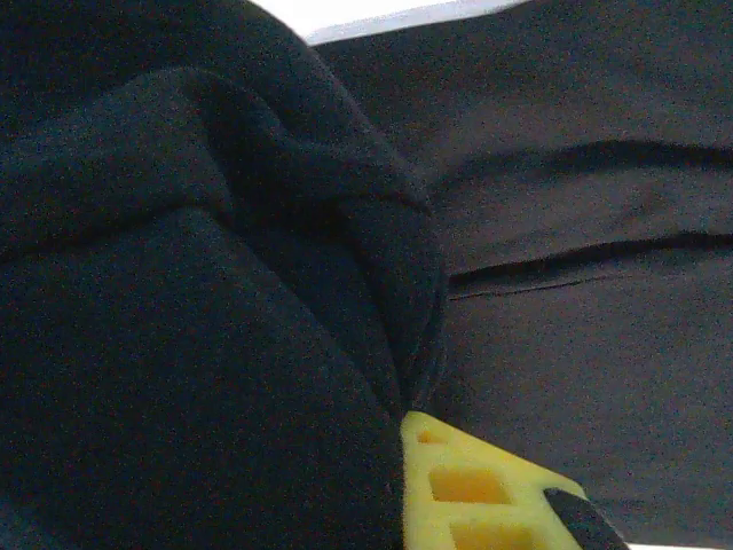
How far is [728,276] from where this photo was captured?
176mm

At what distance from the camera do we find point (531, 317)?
20.1 centimetres

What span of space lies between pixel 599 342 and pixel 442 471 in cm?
15.6

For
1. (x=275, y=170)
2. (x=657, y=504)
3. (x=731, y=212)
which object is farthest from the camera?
(x=657, y=504)

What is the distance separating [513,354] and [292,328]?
0.545 ft

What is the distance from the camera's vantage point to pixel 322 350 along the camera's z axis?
0.205 feet

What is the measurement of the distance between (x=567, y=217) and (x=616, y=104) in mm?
47

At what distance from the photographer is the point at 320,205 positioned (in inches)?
3.14

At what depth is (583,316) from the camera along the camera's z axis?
0.195 meters

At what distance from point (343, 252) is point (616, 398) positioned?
0.175 metres

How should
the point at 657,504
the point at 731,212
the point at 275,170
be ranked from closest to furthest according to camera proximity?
the point at 275,170 < the point at 731,212 < the point at 657,504

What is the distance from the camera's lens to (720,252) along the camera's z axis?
17.7 centimetres

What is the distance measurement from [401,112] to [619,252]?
0.110 m

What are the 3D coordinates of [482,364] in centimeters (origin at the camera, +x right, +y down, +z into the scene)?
(5.5, 4.3, 20.9)

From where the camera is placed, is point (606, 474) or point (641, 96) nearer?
point (641, 96)

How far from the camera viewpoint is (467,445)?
76mm

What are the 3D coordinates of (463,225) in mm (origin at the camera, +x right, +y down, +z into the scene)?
(43, -22, 196)

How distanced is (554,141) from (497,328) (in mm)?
84

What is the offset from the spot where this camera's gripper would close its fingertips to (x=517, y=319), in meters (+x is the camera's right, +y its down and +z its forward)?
(0.067, -0.014, 0.109)

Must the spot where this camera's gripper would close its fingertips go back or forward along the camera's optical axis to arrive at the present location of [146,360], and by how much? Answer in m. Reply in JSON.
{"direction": "back", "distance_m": 0.040}

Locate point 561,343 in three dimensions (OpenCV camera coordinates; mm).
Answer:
(88, 31, 200)

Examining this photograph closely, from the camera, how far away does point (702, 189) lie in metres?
0.173

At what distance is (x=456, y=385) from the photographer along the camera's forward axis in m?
0.214

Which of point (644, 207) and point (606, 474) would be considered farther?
point (606, 474)

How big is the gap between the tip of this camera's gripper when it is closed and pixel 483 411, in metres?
0.137

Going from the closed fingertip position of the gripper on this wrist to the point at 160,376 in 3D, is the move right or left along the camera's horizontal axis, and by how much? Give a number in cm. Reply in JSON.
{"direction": "left", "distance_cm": 2.6}

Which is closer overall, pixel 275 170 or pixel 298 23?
pixel 275 170
